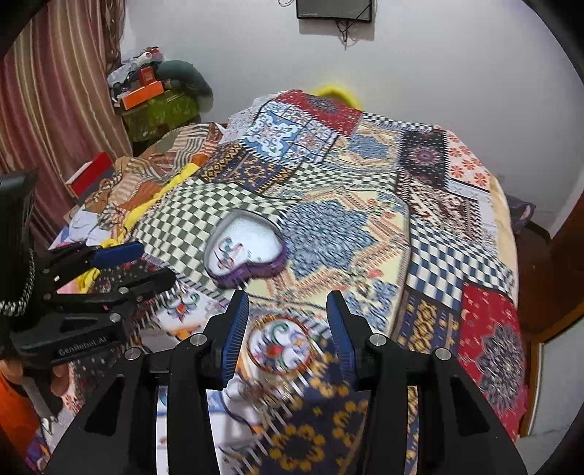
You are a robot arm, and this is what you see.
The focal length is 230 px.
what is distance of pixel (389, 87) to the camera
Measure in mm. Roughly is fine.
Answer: approx. 953 mm
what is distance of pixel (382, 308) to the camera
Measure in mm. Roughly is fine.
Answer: approx. 198 mm
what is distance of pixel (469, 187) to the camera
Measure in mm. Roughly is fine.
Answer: approx. 413 mm
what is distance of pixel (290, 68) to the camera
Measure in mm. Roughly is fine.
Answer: approx. 1076 mm
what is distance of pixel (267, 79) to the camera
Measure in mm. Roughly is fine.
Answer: approx. 1172 mm
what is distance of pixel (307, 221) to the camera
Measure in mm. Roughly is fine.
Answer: approx. 301 mm
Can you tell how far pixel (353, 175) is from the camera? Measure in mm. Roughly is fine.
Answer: approx. 415 mm
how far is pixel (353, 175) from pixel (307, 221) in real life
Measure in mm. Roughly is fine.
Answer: approx. 185 mm
